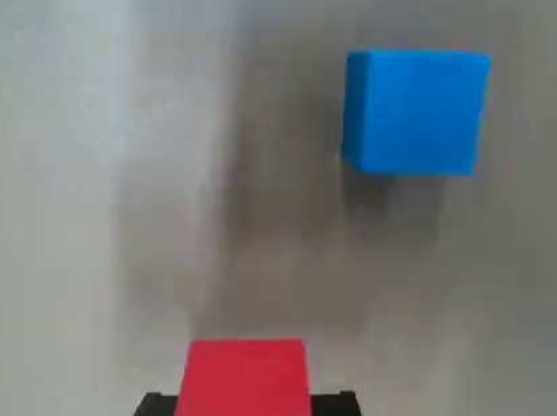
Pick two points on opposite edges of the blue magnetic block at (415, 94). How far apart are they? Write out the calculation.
Real size ≈ 3.5 cm
Edges: (412, 174), (418, 50)
Apparent size = √((418 − 412)² + (174 − 50)²) = 124 px
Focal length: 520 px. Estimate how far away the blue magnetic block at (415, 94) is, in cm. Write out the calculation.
Depth = focal length × real size / apparent size = 520 × 3.5 / 124 = 14.7 cm
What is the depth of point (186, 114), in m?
0.18
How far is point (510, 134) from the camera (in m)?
0.19
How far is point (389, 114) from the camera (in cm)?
15.0
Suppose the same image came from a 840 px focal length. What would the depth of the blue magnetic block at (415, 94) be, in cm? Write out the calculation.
Depth = focal length × real size / apparent size = 840 × 3.5 / 124 = 23.7 cm
